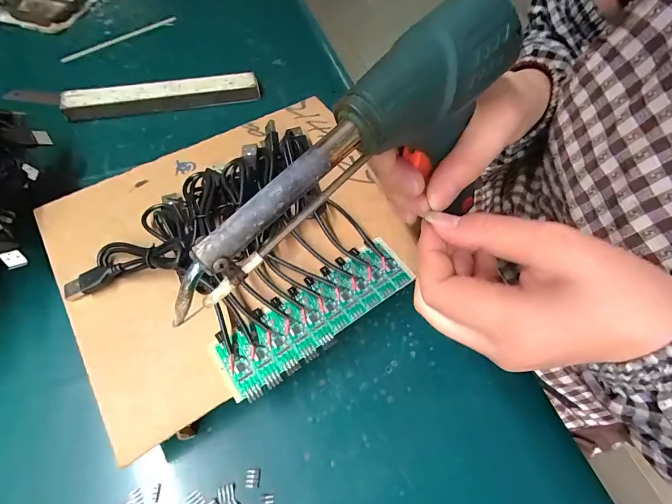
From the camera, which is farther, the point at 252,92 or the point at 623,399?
the point at 252,92

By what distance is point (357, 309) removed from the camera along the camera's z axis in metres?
0.232

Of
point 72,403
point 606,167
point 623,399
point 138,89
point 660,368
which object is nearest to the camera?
point 660,368

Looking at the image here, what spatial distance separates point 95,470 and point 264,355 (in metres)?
0.128

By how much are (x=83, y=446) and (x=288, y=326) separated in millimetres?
154

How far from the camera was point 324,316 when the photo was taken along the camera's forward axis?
229mm

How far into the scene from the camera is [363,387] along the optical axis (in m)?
0.241

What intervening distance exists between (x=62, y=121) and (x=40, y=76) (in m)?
0.144

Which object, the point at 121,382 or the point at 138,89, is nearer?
the point at 121,382

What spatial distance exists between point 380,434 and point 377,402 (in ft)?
0.066

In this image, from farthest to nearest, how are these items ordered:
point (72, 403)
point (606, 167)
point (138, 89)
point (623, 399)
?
point (138, 89) → point (72, 403) → point (606, 167) → point (623, 399)

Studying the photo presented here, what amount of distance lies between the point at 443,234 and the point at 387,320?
0.109 metres

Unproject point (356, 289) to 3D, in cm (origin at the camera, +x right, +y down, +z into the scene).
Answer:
(1.4, 2.6, 23.9)

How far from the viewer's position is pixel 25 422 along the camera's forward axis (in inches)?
8.97

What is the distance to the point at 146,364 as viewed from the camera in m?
0.212

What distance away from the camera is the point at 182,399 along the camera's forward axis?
0.203 m

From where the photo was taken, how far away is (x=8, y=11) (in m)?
0.429

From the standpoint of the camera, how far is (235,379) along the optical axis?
0.682 feet

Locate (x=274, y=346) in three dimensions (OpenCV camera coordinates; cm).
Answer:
(-4.0, 6.0, 21.9)

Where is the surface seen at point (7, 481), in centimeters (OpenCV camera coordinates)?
(-20.2, 14.1, 21.0)

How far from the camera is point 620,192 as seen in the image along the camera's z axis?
20.6 centimetres

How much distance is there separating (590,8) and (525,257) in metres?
0.257

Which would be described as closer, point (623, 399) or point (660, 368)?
point (660, 368)
